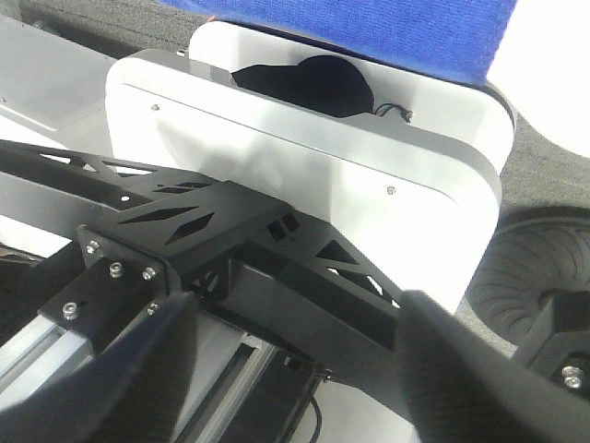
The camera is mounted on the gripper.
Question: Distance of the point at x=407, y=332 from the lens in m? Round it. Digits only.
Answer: 0.11

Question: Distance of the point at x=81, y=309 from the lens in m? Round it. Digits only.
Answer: 0.30

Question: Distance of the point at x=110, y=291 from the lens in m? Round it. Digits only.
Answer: 0.31

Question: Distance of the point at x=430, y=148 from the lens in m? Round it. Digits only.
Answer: 0.45

